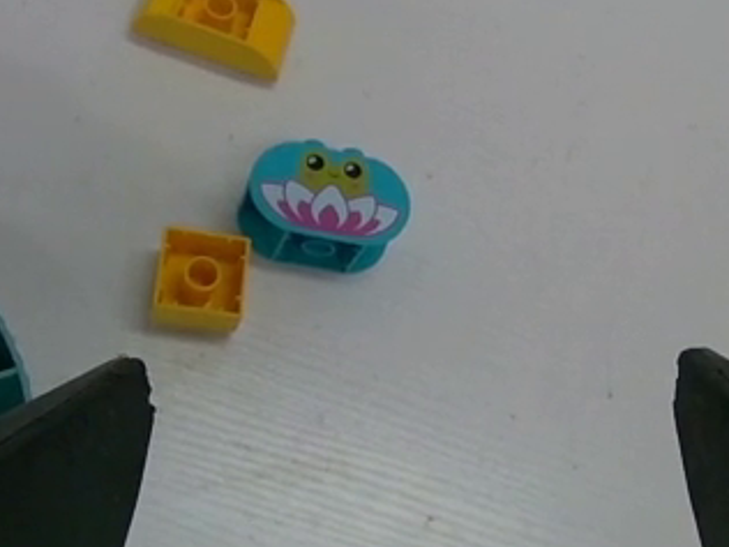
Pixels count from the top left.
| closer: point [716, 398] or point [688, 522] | point [716, 398] |
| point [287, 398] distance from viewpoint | 352 millimeters |
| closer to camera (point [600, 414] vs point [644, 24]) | point [600, 414] |
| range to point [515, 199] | 413 millimeters |
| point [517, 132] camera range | 428 millimeters |
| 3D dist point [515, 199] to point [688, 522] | 160 millimeters |
